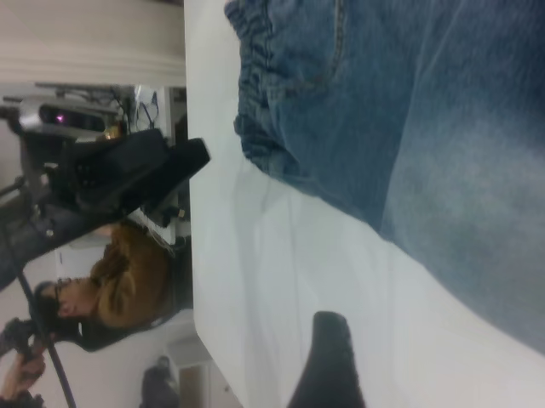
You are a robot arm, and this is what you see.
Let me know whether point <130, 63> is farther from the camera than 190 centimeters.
no

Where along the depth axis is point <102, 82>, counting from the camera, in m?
0.913 meters

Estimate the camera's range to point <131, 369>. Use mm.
3112 millimeters

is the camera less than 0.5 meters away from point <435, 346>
yes

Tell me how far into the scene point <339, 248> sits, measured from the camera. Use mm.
416 millimeters

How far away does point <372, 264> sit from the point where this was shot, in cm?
37.5 centimeters

